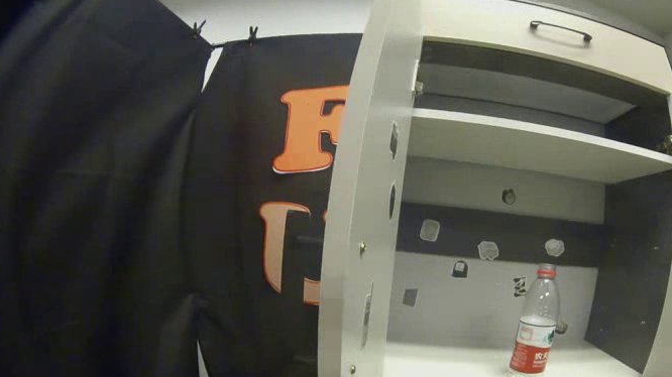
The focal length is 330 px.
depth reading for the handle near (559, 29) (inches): 15.6
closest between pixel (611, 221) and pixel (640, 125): pixel (640, 125)
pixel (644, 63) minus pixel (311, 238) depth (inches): -23.4
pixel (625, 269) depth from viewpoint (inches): 17.3
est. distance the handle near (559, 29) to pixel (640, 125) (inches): 11.4
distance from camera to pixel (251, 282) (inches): 38.0
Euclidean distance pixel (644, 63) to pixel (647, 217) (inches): 13.7
